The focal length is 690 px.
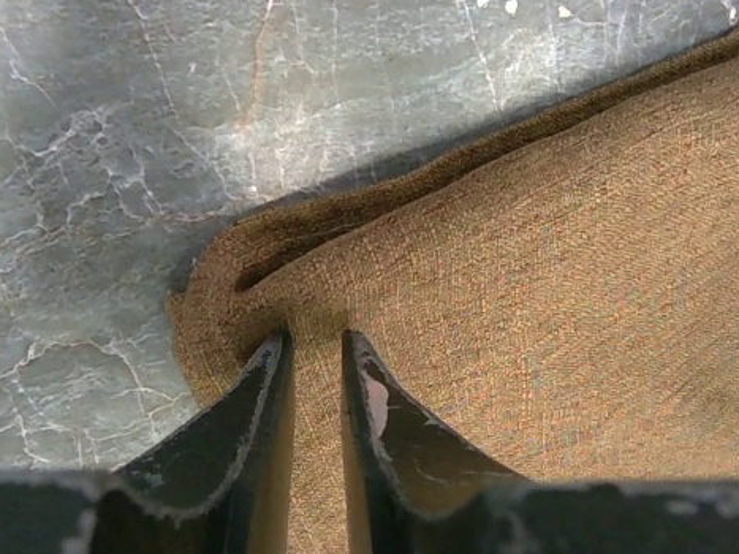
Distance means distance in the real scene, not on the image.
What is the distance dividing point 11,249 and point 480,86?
10.2 cm

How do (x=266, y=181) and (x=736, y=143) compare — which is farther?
(x=736, y=143)

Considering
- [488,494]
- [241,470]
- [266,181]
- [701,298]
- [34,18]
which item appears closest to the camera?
[488,494]

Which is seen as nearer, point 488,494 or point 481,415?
point 488,494

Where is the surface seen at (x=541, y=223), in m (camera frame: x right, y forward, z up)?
(0.039, 0.158, 0.012)

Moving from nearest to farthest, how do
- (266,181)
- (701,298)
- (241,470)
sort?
(241,470), (266,181), (701,298)

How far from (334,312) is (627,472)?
0.127 meters

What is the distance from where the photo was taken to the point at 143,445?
155 mm

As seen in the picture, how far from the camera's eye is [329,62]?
0.134m

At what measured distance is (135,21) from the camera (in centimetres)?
11.7

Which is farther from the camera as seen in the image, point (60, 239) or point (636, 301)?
point (636, 301)

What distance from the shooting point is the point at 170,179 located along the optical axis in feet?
0.431

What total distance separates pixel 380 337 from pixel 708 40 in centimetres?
10.7

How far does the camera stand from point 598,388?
196 millimetres

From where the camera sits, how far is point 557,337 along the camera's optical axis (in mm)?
179

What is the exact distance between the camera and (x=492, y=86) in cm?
15.1

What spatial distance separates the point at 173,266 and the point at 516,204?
0.075 m

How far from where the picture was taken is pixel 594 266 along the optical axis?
17.3cm

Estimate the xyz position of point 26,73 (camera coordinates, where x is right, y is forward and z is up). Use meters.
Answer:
(-0.060, 0.113, 0.035)

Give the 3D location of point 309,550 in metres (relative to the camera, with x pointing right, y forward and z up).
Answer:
(-0.016, 0.181, -0.072)

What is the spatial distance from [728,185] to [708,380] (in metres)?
0.068

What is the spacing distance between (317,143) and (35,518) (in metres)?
0.116

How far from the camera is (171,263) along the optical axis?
0.139m
